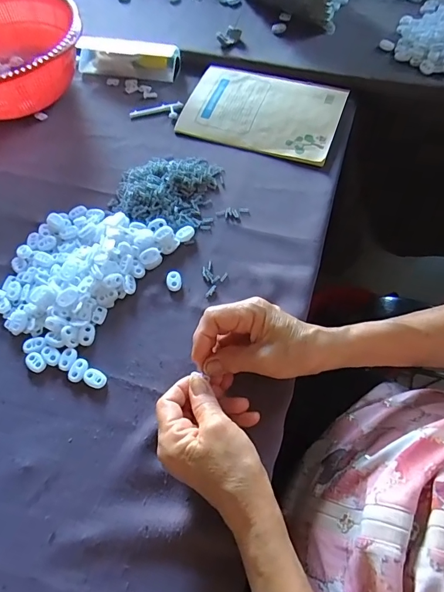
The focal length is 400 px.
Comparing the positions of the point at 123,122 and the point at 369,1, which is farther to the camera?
the point at 369,1

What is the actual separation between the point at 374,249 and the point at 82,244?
65.4 centimetres

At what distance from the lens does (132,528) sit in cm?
32.2

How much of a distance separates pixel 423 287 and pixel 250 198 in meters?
0.585

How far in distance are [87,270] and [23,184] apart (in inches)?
7.51

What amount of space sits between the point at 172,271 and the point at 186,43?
426 mm

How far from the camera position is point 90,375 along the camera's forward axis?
0.383m

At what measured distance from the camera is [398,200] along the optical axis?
2.529ft

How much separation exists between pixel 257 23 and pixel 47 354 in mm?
608

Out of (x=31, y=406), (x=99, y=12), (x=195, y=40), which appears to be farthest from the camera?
(x=99, y=12)

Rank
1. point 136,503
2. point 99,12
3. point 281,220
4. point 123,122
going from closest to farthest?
1. point 136,503
2. point 281,220
3. point 123,122
4. point 99,12

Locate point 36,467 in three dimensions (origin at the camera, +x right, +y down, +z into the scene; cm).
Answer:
(-15.9, 14.8, 35.2)

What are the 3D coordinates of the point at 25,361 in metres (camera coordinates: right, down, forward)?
(-0.191, 0.063, 0.396)

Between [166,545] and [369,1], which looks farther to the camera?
[369,1]

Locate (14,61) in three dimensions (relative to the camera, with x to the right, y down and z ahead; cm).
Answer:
(-33.2, -37.7, 63.7)

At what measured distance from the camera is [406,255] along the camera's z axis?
88.6cm

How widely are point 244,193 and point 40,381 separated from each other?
0.307 m

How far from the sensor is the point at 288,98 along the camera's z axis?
1.801 feet

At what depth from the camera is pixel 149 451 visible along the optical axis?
13.64 inches

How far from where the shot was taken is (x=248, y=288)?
0.422 m

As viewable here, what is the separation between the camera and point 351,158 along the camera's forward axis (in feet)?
2.346

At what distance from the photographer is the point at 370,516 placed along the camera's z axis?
10.51 inches

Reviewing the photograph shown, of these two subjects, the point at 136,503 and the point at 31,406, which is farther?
the point at 31,406
